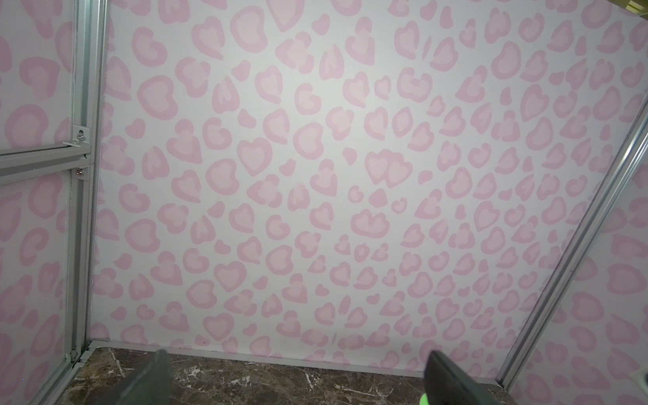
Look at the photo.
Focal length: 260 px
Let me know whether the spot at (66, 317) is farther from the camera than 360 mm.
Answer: yes
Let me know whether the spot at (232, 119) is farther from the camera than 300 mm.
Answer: yes
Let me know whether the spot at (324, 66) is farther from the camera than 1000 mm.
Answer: no
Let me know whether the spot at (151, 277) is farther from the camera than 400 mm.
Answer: yes
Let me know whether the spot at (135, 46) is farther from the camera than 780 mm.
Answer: no
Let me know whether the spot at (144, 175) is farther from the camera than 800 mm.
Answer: no
